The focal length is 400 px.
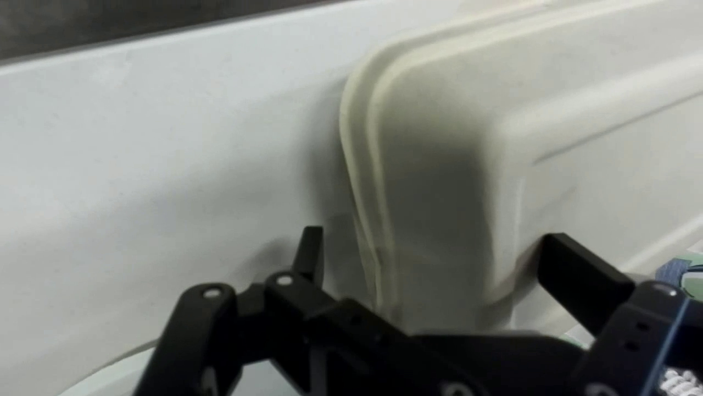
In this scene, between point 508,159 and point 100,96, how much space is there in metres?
0.129

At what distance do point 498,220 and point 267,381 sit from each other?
13.8 centimetres

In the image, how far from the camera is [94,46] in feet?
0.418

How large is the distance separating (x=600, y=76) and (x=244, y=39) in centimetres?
12.2

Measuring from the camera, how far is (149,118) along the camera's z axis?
140mm

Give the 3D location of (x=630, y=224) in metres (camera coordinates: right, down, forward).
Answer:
(0.119, 0.011, 0.174)

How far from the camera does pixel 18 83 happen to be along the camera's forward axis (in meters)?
0.118

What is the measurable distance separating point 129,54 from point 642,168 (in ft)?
0.634

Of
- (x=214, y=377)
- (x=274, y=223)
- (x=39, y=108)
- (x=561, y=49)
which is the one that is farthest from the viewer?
(x=274, y=223)

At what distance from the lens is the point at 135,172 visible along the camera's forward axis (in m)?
0.144

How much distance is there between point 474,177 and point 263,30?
0.092 m

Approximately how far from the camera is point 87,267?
14.7cm

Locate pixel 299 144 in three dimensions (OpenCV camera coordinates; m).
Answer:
(-0.023, -0.023, 0.170)

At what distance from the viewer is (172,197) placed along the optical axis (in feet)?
0.504

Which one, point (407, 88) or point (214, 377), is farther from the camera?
point (407, 88)

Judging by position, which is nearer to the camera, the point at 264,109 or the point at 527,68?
the point at 527,68

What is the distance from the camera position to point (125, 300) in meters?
0.158

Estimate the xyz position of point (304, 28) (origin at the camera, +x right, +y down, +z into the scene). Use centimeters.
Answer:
(-1.9, -6.4, 15.2)

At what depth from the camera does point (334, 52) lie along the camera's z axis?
16.1cm

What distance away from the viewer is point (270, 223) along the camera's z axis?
6.99 inches

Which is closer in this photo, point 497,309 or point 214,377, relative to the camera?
point 214,377

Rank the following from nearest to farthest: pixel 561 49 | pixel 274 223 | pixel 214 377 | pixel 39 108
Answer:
pixel 214 377 → pixel 39 108 → pixel 561 49 → pixel 274 223

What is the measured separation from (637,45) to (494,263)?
0.322 feet
